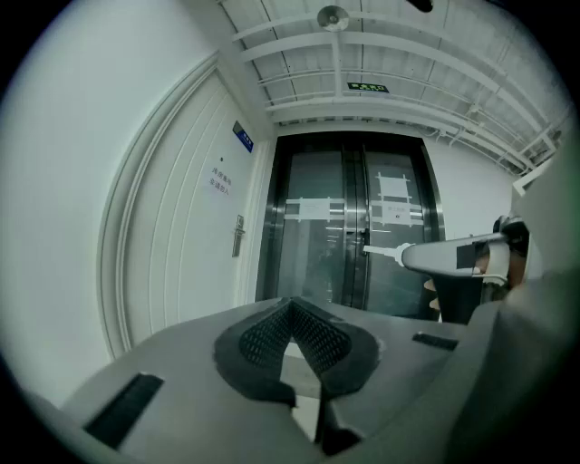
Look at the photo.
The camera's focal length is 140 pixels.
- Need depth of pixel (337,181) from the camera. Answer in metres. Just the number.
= 1.40
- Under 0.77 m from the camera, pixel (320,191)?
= No
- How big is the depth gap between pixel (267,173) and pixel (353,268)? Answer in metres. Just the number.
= 0.19
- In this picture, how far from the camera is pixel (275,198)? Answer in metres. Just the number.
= 1.51
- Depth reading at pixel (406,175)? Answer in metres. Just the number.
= 1.19
